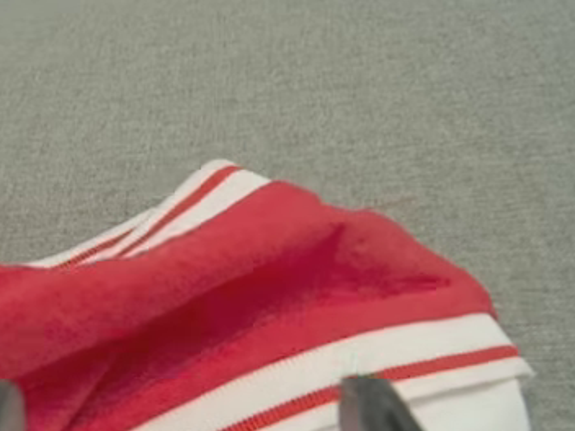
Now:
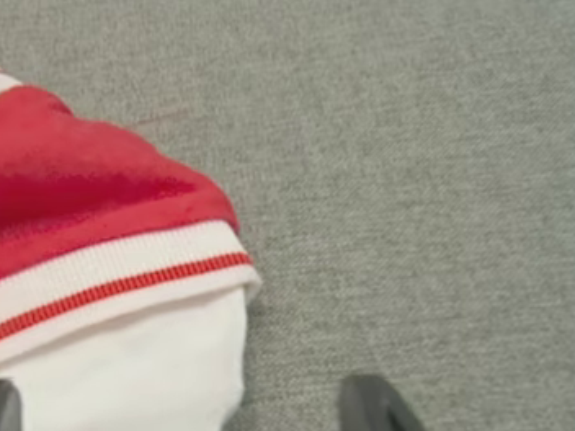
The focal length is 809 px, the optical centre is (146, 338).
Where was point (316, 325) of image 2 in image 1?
[557, 413]
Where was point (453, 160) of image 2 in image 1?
out of view
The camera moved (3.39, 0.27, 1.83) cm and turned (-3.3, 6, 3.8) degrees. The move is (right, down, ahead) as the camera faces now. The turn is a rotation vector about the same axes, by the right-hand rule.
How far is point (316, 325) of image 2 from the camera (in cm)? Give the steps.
Same point in image 1: (557, 413)
Lens distortion: small
Corrected for the turn = (557, 413) rotated by (3.3, -6, -3.8) degrees = (457, 341)
Shift in x = 457 − 316 = 141 px
Pixels from centre = 457 − 146 = 311 px
Depth = (focal length × move right − pixels from centre × move ahead) ÷ shift = (809 × 3.39 − 311 × 1.83) ÷ 141 = (2742.51 − 569.13) ÷ 141 = 2173.38 ÷ 141 = 15.4 cm
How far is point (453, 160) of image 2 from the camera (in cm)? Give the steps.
Same point in image 1: out of view, so can't triangulate
Estimated depth ≈ 17.5 cm
